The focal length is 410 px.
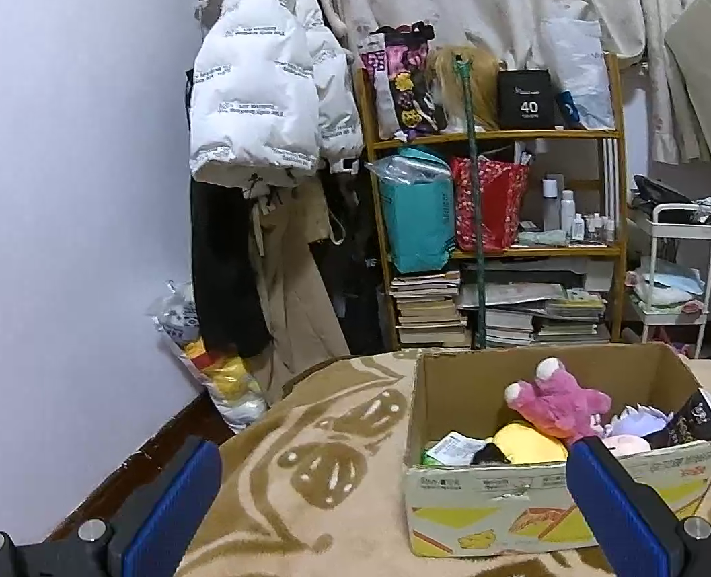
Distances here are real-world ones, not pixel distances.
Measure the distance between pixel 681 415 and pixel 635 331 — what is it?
107.1 centimetres

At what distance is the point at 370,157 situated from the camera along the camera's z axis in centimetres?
105.9

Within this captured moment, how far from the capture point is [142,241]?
106.0 cm

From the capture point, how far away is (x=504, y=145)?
99.8cm

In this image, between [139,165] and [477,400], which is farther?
[139,165]

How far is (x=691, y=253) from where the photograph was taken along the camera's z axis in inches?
37.88

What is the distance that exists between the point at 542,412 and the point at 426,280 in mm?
822

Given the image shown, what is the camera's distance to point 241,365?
111.0 cm

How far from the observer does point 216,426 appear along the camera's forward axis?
4.148 feet

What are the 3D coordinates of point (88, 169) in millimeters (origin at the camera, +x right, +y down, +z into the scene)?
(-706, -322, 896)

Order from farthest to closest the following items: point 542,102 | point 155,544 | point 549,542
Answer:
point 542,102, point 549,542, point 155,544

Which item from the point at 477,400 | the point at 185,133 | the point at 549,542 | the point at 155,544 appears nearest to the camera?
the point at 155,544

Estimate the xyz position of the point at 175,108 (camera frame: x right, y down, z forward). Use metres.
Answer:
(-0.577, -0.572, 1.138)

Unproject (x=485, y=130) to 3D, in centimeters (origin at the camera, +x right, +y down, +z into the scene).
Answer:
(32.5, -41.3, 98.2)

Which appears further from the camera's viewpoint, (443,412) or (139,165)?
(139,165)

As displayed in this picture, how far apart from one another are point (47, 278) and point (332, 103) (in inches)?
31.70

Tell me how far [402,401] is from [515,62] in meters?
1.002

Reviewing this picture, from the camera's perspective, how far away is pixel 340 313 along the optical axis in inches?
47.25

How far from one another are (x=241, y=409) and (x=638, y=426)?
1075 mm

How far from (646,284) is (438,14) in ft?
3.245

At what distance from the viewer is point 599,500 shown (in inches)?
2.99

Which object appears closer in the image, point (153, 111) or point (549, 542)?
point (549, 542)

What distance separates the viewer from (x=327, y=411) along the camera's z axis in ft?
1.707
